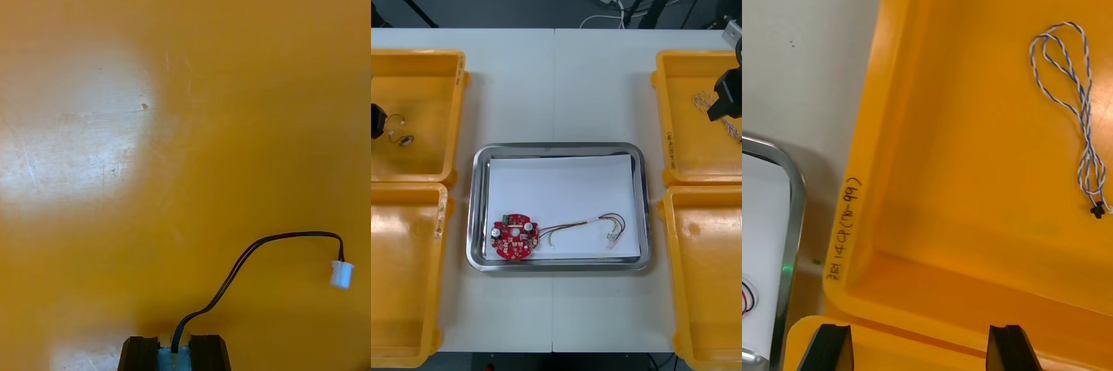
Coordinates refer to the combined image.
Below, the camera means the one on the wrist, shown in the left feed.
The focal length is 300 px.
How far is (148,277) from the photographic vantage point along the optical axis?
107 millimetres

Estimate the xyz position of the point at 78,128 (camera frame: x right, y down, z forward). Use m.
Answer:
(-0.035, -0.019, 0.100)

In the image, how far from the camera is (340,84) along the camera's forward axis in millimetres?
98

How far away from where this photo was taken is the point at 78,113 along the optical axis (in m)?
0.10

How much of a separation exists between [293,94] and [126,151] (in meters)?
0.06

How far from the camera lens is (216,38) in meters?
0.10

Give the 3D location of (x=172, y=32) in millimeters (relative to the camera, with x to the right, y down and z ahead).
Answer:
(-4, -47, 97)

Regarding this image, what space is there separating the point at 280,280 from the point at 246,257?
0.01 m

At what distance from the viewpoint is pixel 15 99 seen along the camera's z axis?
0.10m

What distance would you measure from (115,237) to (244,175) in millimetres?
49

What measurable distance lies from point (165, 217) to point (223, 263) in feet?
0.09

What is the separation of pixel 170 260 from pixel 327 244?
5.4 cm

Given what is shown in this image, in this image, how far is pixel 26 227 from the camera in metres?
0.10

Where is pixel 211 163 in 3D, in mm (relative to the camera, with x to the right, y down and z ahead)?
(9, -7, 102)

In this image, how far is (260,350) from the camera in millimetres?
110

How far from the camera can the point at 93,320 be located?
10.9 cm

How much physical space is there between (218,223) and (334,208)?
0.04 meters

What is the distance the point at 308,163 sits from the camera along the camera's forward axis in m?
0.10
